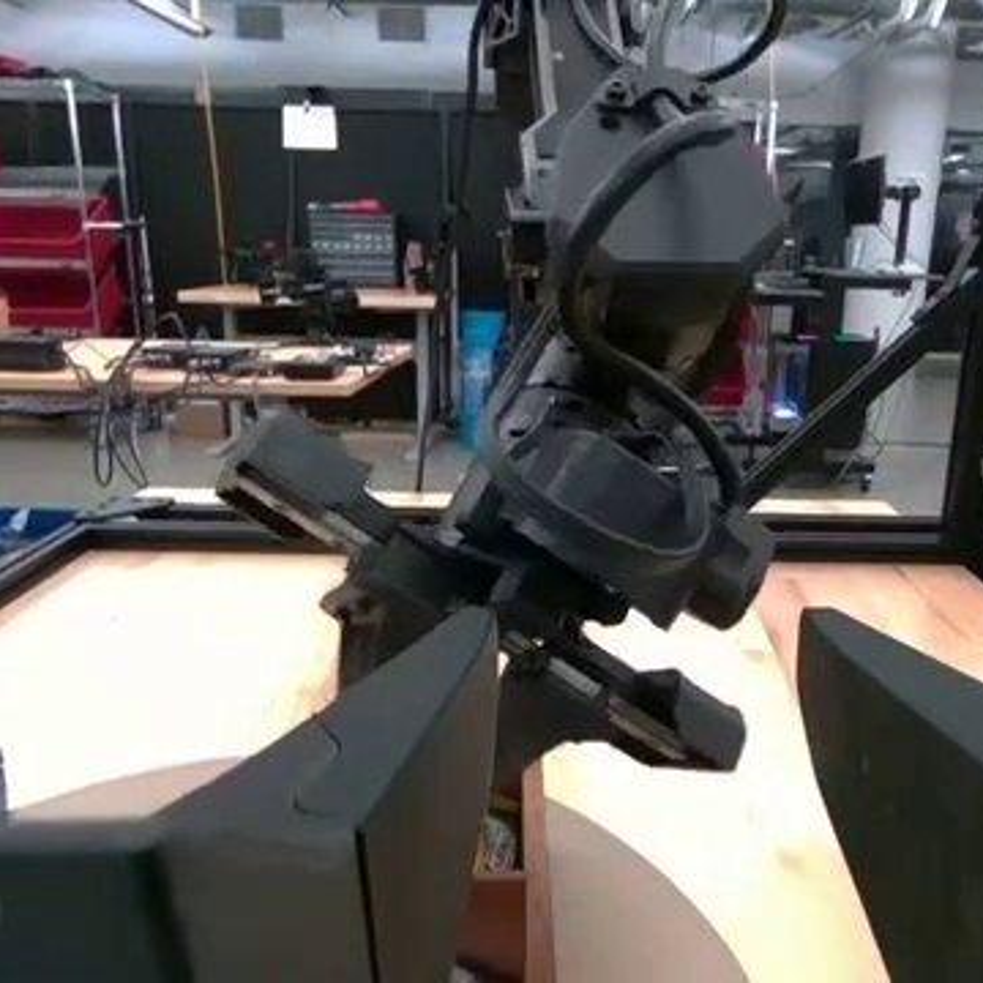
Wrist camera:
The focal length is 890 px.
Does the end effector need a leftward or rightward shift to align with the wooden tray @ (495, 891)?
left
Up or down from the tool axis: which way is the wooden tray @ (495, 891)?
down
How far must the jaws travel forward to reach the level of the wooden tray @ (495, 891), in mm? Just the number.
128
